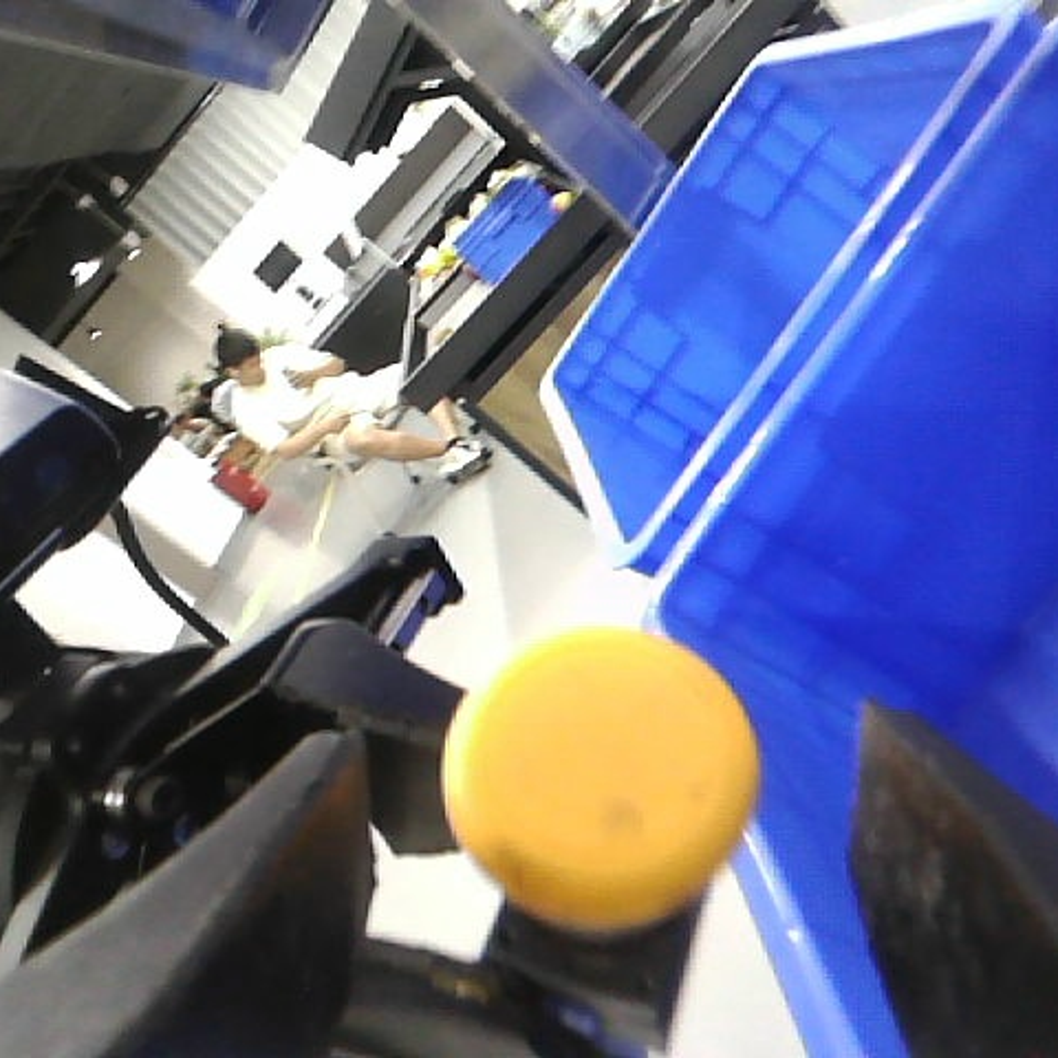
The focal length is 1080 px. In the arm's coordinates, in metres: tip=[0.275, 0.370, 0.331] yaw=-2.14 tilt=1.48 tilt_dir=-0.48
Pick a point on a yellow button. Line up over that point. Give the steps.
Yellow button: at (602, 772)
Going straight down, the gripper lands at: (689, 863)
Offset right in the picture ≈ -0.005 m
Offset up in the picture ≈ 0.012 m
Picture right, in the arm's axes = (cos(yaw), sin(yaw)) = (cos(-2.14), sin(-2.14)) = (-0.539, -0.842)
Picture up, in the arm's axes = (-sin(yaw), cos(yaw)) = (0.842, -0.539)
Move = offset right · picture right + offset up · picture up = -0.005 · (-0.539, -0.842) + 0.012 · (0.842, -0.539) = (0.013, -0.002) m
New position = tip + move = (0.275, 0.370) + (0.013, -0.002) = (0.288, 0.368) m
Distance to move = √(0.013² + (-0.002)²) = 0.013 m
Lined up to begin with (within 0.02 m)? 0.013 < 0.02, so yes
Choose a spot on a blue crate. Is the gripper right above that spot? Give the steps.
Blue crate: at (931, 541)
Going straight down, the gripper lands at: (689, 863)
Offset right in the picture ≈ 0.001 m
Offset up in the picture ≈ 0.336 m
Picture right, in the arm's axes = (cos(yaw), sin(yaw)) = (cos(-2.14), sin(-2.14)) = (-0.539, -0.842)
Picture up, in the arm's axes = (-sin(yaw), cos(yaw)) = (0.842, -0.539)
Move = offset right · picture right + offset up · picture up = 0.001 · (-0.539, -0.842) + 0.336 · (0.842, -0.539) = (0.282, -0.182) m
New position = tip + move = (0.275, 0.370) + (0.282, -0.182) = (0.557, 0.188) m
Distance to move = √(0.282² + (-0.182)²) = 0.336 m
Lined up (within 0.02 m)? 0.336 ≥ 0.02, so no
